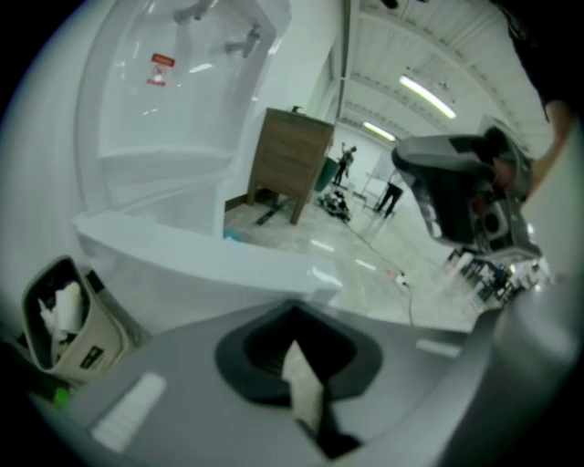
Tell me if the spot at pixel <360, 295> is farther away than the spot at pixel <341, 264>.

no

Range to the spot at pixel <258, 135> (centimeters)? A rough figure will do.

That's 81 cm.

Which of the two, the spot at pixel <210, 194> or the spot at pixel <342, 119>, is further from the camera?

Probably the spot at pixel <342, 119>.

